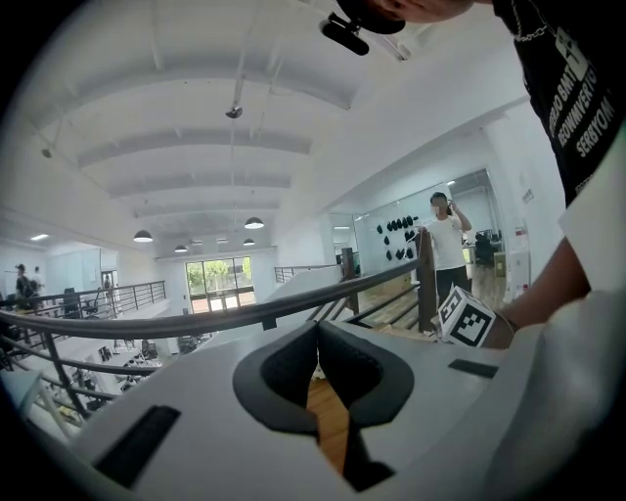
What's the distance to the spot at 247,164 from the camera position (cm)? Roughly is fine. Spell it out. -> Three hundred twenty-three centimetres.
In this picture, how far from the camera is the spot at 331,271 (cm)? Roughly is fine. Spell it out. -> Two hundred fifty centimetres.
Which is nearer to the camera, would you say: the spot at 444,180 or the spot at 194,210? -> The spot at 444,180.
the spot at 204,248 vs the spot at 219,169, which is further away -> The spot at 204,248.
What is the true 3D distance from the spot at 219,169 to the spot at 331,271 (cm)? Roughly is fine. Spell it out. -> Three hundred sixty-six centimetres.
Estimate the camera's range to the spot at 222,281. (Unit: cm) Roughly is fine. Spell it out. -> Five hundred three centimetres.
